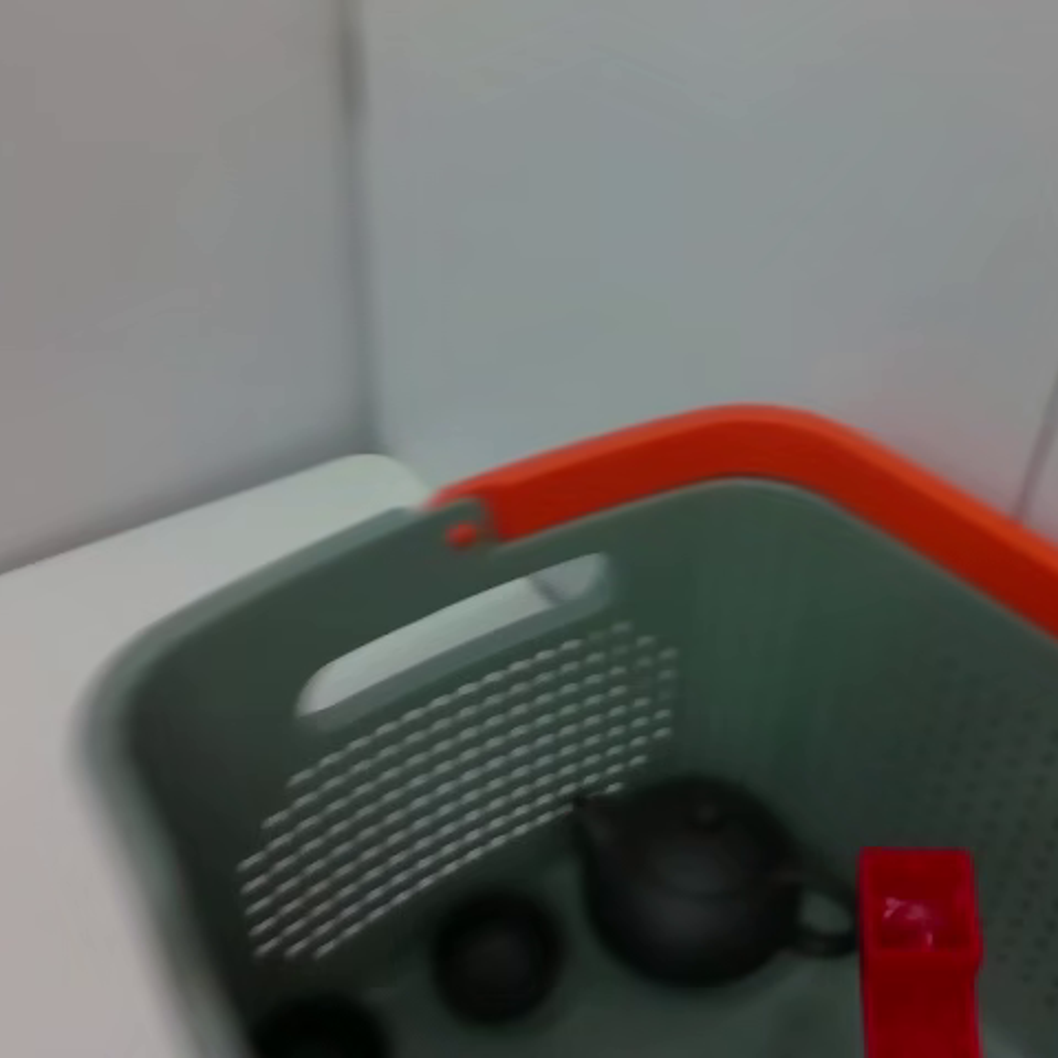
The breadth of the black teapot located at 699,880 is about 8.0 centimetres.
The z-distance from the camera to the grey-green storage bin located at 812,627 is 47.4 centimetres.
